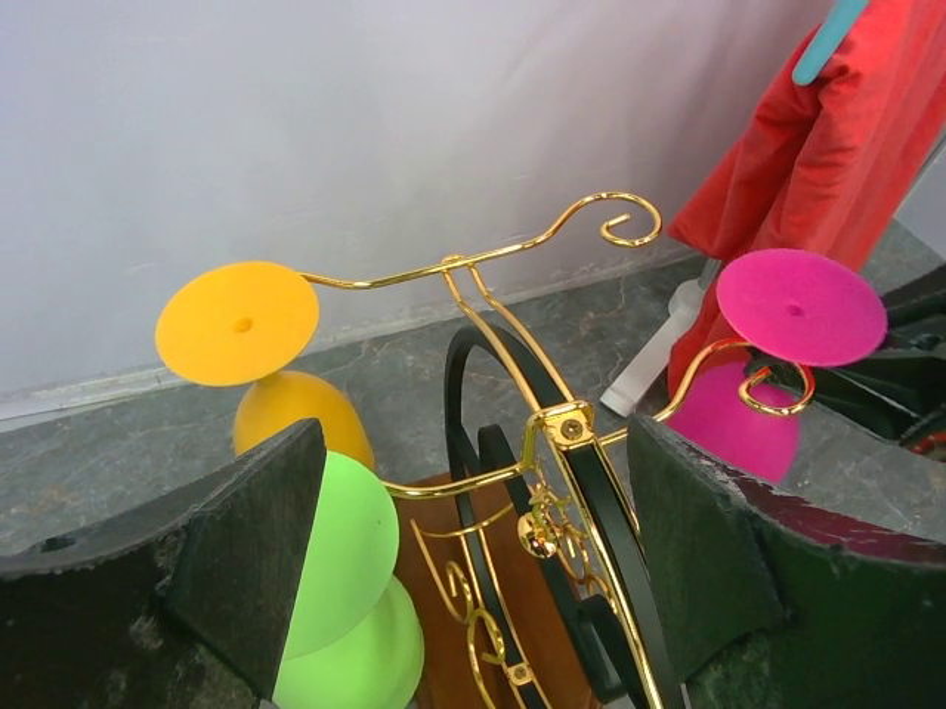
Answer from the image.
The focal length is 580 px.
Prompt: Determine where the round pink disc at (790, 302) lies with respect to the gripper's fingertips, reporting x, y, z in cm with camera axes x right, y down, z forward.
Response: 15.0, -4.4, 12.5

